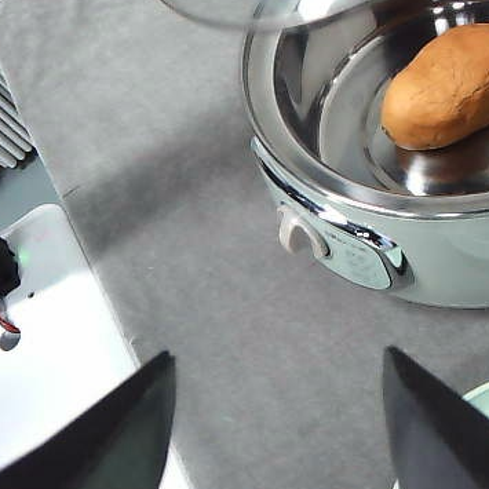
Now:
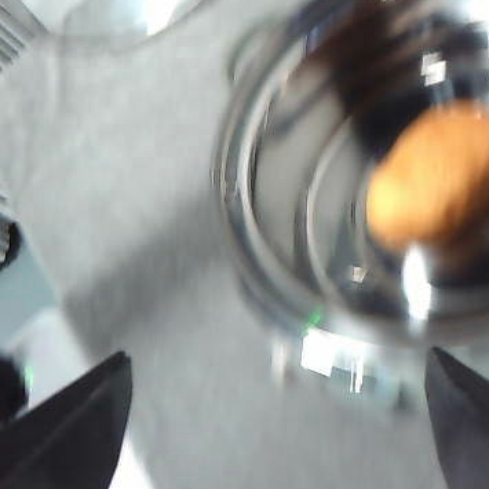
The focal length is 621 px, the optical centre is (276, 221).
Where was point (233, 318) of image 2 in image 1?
[233, 220]
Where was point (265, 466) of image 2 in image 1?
[252, 350]
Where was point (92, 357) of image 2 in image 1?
[89, 247]
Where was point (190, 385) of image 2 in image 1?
[185, 276]
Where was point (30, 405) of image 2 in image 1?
[22, 288]
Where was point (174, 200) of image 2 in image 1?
[184, 111]
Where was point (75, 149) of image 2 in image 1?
[88, 58]
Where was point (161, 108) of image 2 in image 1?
[179, 27]
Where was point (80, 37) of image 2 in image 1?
out of view
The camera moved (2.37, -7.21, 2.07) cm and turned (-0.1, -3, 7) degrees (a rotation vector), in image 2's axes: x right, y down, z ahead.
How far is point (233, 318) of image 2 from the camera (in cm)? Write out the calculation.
In image 1: (233, 220)
Lens distortion: small
Corrected for the turn = (233, 220) rotated by (0.1, 3, -7) degrees = (266, 222)
Shift in y = 222 - 318 = -96 px
Pixels from centre = 222 - 221 = 1 px
Depth = (focal length * move down - pixels from centre * move ahead) / shift = (621 * (-7.21) - 1 * 2.07) / (-96) = (-4477.41 - 2.07) / (-96) = -4479.48 / (-96) = 46.7 cm
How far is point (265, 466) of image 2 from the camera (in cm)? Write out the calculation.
In image 1: (252, 350)
Lens distortion: small
Corrected for the turn = (252, 350) rotated by (0.1, 3, -7) degrees = (300, 349)
Shift in y = 349 - 466 = -117 px
Pixels from centre = 349 - 221 = 128 px
Depth = (focal length * move down - pixels from centre * move ahead) / shift = (621 * (-7.21) - 128 * 2.07) / (-117) = (-4477.41 - 264.96) / (-117) = -4742.37 / (-117) = 40.5 cm
